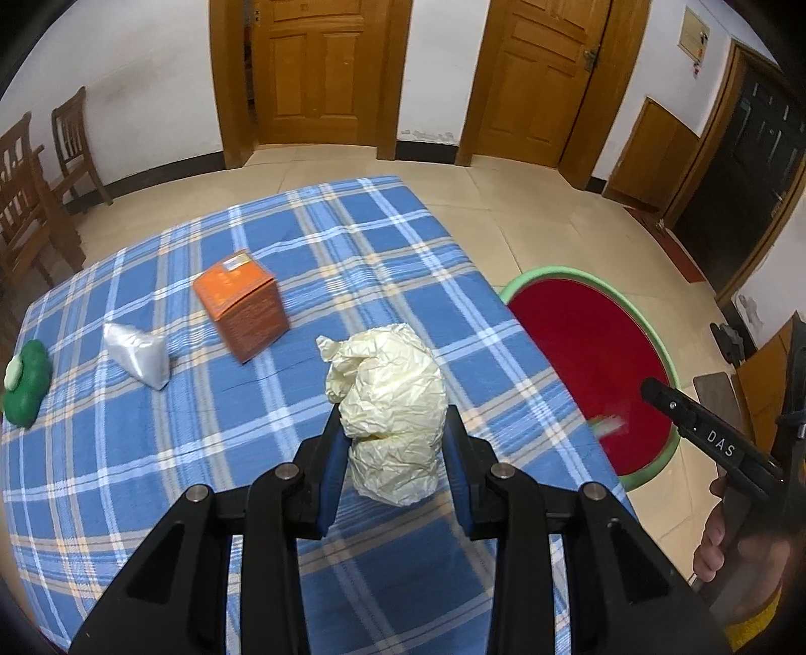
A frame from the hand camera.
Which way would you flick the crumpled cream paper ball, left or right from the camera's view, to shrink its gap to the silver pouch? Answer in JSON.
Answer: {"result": "left"}
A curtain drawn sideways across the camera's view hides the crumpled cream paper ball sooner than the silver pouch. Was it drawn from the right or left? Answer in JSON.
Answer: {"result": "right"}
